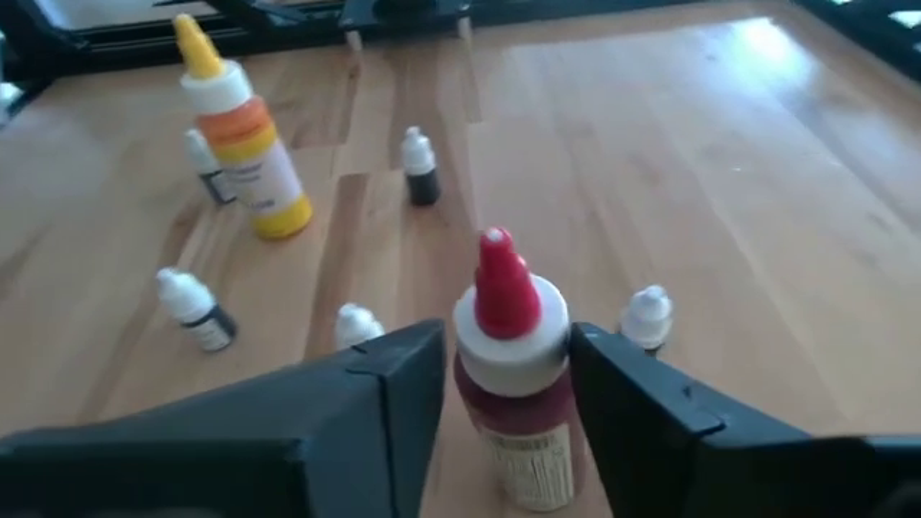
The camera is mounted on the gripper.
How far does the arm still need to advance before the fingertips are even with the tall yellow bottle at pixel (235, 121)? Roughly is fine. 14 centimeters ahead.
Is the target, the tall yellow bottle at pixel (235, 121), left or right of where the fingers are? That's left.
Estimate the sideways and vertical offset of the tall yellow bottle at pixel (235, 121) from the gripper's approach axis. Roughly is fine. Move the gripper 12 centimeters left and 4 centimeters up.
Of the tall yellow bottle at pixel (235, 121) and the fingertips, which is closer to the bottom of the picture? The fingertips are nearer the bottom of the picture than the tall yellow bottle at pixel (235, 121).
